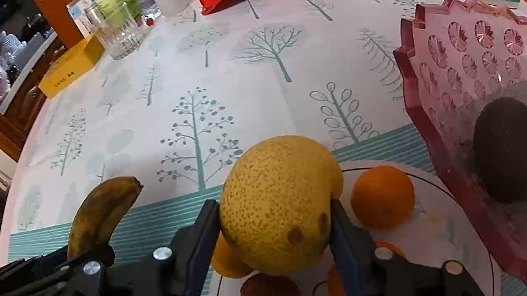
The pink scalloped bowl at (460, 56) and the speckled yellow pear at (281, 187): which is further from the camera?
The pink scalloped bowl is the farther one.

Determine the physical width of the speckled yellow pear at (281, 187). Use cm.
5 cm or so.

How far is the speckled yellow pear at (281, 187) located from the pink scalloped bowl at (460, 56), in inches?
Approximately 8 in.

